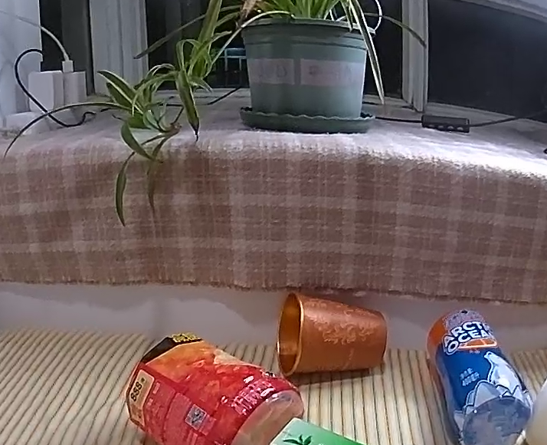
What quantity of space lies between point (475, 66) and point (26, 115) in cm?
103.0

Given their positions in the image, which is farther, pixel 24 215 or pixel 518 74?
pixel 518 74

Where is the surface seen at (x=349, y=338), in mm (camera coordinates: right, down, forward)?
(65, 93, 379)

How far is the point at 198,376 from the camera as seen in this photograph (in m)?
0.270

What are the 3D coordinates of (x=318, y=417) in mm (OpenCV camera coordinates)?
(39, 149, 346)

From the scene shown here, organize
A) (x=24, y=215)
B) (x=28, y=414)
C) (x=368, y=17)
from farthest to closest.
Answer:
(x=368, y=17), (x=24, y=215), (x=28, y=414)

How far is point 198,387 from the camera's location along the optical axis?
262 millimetres

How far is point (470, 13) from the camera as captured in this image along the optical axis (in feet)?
3.417

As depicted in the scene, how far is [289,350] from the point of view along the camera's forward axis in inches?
15.96

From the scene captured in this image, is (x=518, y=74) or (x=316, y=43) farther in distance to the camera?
(x=518, y=74)

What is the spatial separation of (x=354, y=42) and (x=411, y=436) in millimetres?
371

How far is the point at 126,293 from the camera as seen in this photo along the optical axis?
42.7 centimetres

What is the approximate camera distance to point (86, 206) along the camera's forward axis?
1.297ft

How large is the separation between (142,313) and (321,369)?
180 millimetres

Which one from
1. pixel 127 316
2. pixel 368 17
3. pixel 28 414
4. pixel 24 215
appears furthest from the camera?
pixel 368 17

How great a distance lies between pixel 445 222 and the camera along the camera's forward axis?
405 millimetres

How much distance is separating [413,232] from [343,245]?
6.4 centimetres

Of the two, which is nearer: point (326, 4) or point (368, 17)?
point (326, 4)

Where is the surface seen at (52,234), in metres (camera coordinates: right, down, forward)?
(-0.201, 0.006, 0.401)

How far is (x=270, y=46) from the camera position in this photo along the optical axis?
18.33 inches

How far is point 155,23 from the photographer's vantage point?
107.3 centimetres

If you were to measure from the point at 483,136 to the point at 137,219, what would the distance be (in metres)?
0.468

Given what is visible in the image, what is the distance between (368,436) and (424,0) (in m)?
1.034
